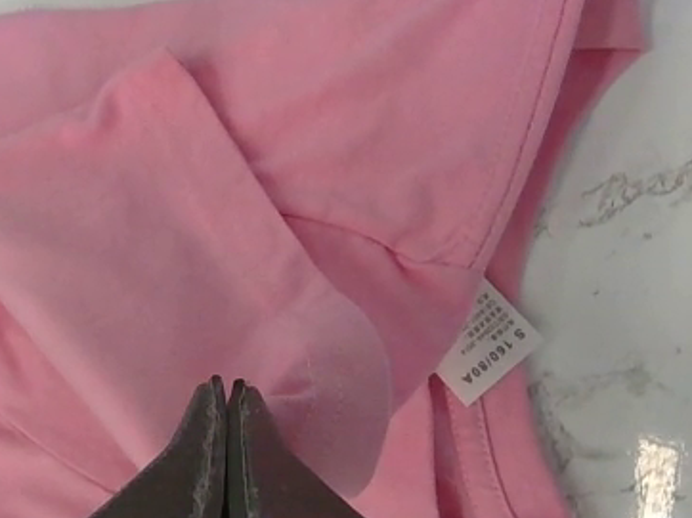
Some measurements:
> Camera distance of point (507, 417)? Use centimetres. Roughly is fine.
about 23cm
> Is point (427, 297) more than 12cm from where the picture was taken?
yes
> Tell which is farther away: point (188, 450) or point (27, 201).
point (27, 201)
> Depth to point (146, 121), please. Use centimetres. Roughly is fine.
about 26cm
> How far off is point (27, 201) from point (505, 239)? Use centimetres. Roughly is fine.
about 17cm
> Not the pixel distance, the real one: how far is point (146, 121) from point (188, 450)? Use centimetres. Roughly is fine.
about 18cm
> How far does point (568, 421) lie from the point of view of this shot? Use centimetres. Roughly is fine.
about 23cm
